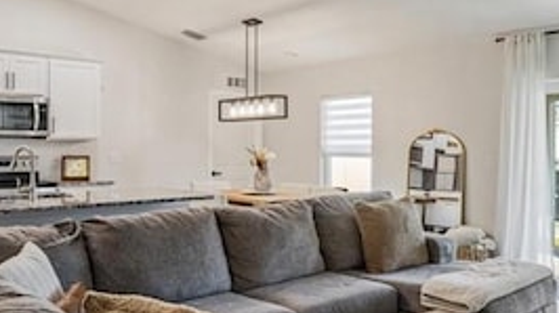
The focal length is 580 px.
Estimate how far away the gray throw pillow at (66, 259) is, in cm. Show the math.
Opposite edges: (74, 234), (90, 287)
Physical size ≈ 27.5 cm
Apparent size = √((90 - 74)² + (287 - 234)²) = 55 px
Distance = focal length × physical size / apparent size = 580 × 27.5 / 55 = 290.0 cm
